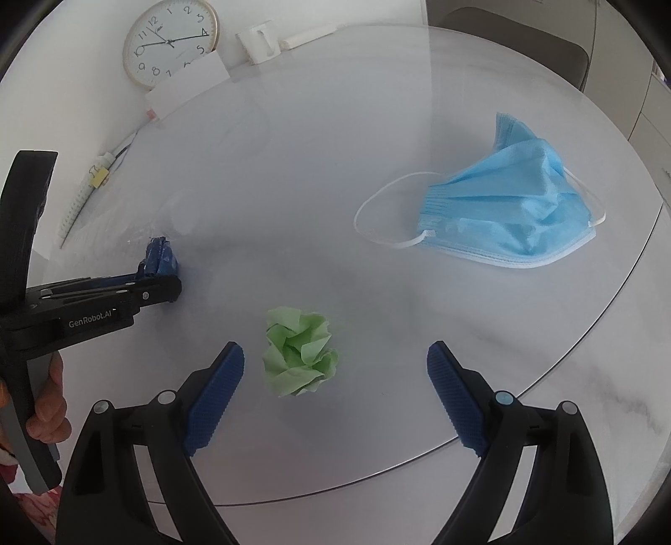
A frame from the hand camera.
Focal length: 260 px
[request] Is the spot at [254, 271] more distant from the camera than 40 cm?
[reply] Nope
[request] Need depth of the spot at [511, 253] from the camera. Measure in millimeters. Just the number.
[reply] 141
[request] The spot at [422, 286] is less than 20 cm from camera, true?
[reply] Yep
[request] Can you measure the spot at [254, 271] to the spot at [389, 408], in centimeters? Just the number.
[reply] 13.0
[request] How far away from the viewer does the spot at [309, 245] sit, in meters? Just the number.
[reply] 0.182
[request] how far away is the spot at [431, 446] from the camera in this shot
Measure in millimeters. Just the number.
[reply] 114
